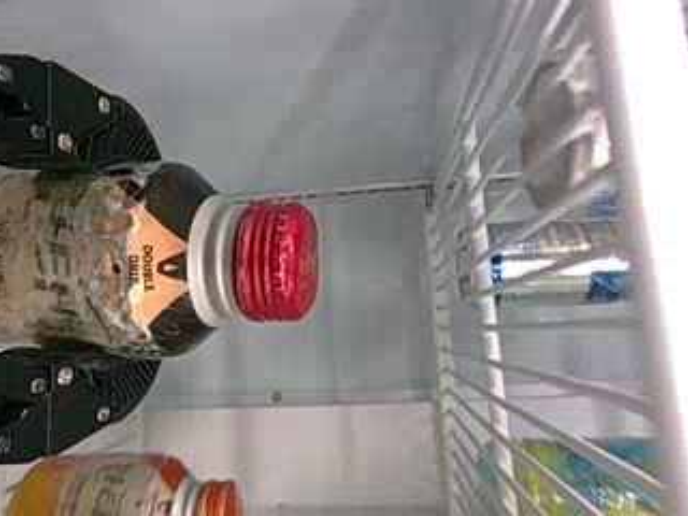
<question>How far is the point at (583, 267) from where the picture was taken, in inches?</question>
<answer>about 10.6 in</answer>
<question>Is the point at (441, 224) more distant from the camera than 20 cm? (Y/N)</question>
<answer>Y</answer>
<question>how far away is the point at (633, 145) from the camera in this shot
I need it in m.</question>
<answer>about 0.088 m</answer>
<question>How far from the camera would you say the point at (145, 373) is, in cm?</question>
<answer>about 15.6 cm</answer>
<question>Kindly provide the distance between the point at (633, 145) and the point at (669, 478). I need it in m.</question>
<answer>about 0.059 m</answer>
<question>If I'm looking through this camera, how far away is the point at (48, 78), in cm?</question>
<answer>about 11.7 cm</answer>
